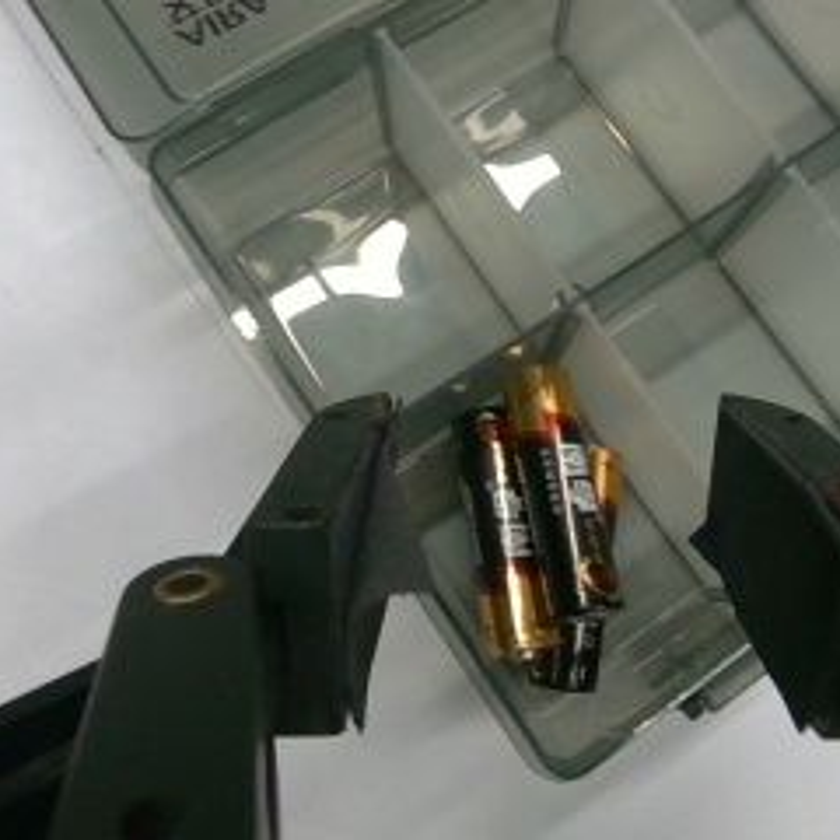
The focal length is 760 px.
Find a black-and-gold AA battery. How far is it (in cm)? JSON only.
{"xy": [519, 621], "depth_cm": 14.0}
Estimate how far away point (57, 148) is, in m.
0.18
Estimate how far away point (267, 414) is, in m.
0.17
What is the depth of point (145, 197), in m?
0.17
